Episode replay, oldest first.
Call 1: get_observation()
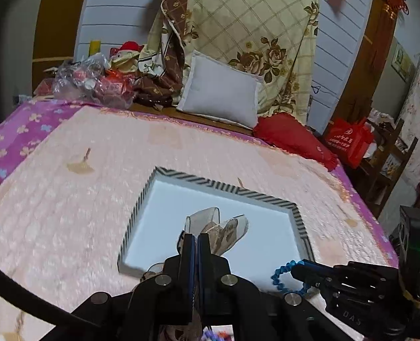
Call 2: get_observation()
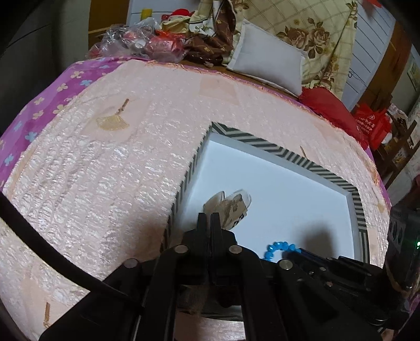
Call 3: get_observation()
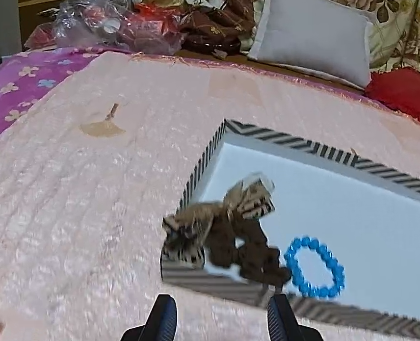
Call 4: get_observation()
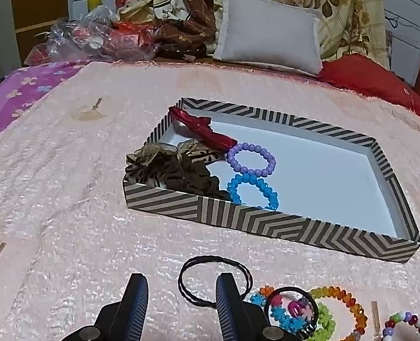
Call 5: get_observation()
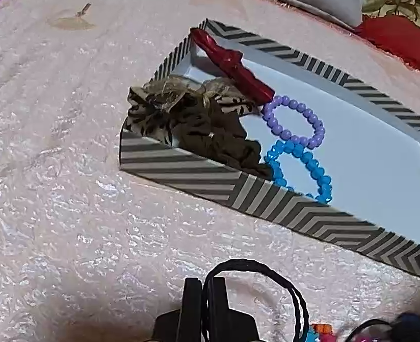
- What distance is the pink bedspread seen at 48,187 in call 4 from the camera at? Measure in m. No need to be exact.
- It's roughly 0.30 meters from the lens.
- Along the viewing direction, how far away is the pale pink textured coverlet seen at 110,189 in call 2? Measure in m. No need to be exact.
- The depth is 0.17 meters.
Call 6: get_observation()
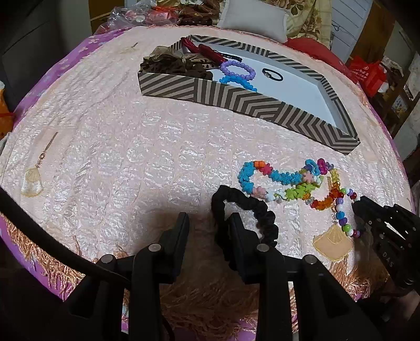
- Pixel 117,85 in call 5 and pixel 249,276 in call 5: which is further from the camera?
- Pixel 117,85 in call 5 is deeper.
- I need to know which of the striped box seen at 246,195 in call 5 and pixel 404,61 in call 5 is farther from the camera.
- I think pixel 404,61 in call 5.
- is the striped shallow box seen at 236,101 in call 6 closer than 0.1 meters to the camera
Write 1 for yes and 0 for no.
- 0
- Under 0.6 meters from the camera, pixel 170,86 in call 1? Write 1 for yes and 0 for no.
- 0
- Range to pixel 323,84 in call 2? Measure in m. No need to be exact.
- 0.69 meters.
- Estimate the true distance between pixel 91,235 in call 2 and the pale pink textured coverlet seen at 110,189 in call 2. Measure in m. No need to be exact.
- Approximately 0.06 meters.
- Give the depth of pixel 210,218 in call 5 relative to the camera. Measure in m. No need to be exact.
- It's about 0.20 meters away.
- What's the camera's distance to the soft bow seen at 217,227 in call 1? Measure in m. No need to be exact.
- 0.15 meters or so.
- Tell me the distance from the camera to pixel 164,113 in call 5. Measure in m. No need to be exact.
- The camera is 0.21 meters from pixel 164,113 in call 5.
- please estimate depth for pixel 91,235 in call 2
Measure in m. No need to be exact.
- About 0.13 meters from the camera.
